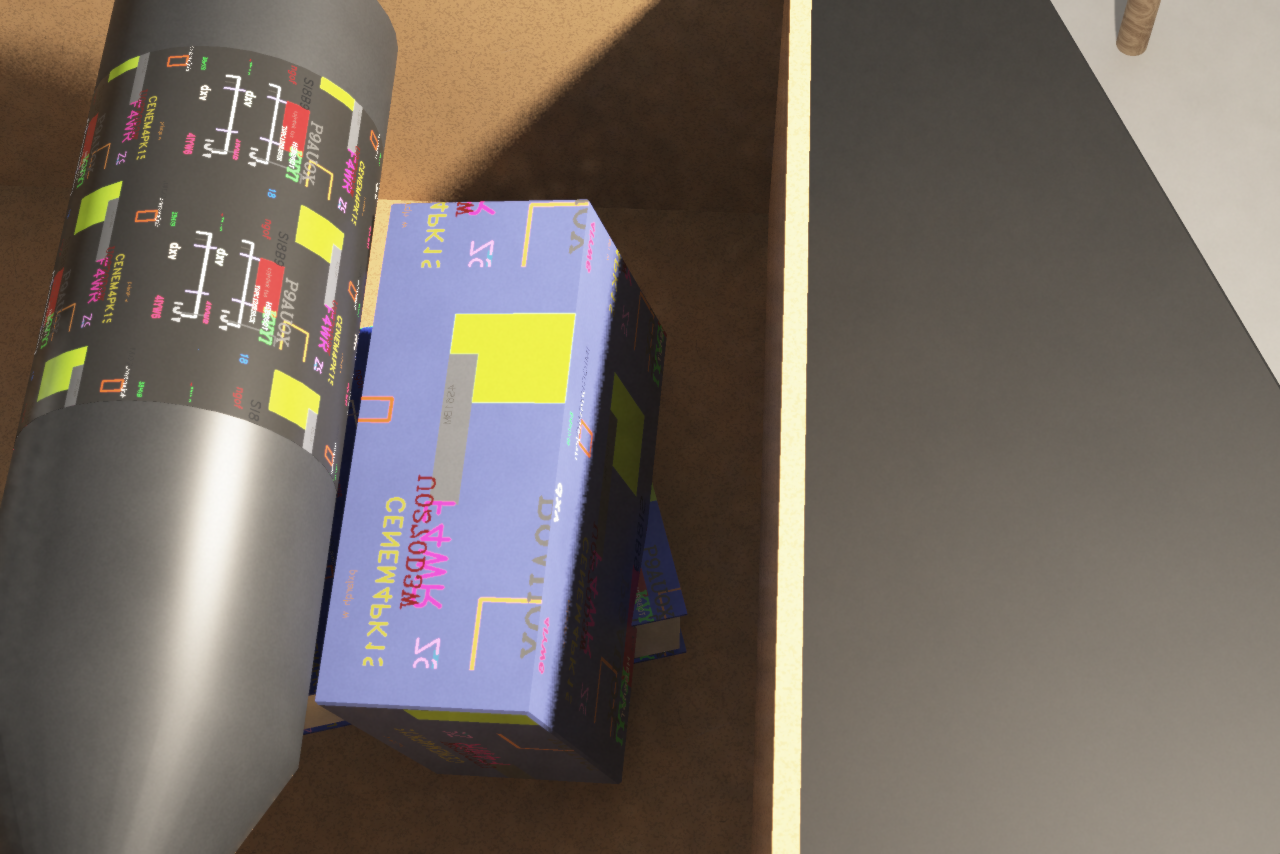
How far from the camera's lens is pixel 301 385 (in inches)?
21.38

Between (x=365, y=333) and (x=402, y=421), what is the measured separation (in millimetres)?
124

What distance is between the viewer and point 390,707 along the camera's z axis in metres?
0.538

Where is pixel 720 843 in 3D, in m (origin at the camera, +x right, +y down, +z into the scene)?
(0.025, 0.128, 0.620)

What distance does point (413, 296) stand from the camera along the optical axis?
22.85 inches

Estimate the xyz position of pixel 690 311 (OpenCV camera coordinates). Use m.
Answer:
(0.018, -0.041, 0.723)

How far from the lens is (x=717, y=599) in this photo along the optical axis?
0.663m

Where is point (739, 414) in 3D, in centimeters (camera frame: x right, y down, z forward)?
(3.4, -0.4, 70.0)

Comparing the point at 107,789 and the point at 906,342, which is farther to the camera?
the point at 906,342

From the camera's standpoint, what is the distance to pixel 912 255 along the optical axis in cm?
73.8

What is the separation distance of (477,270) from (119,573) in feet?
0.462

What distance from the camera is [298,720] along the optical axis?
1.710 feet

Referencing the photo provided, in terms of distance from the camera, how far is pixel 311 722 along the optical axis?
25.08 inches

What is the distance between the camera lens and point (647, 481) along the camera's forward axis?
0.644 meters

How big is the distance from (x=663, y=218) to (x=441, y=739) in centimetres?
24.6

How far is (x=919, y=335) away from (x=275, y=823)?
0.280 metres

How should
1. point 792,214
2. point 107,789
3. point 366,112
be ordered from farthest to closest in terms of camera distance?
point 366,112, point 792,214, point 107,789

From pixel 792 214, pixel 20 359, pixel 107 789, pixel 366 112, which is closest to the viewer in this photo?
pixel 107 789

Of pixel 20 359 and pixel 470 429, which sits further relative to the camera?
pixel 20 359

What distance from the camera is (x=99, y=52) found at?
688 millimetres

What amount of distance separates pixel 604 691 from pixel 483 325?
4.54 inches

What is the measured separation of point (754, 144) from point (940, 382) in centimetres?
10.6

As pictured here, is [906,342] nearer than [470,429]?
No
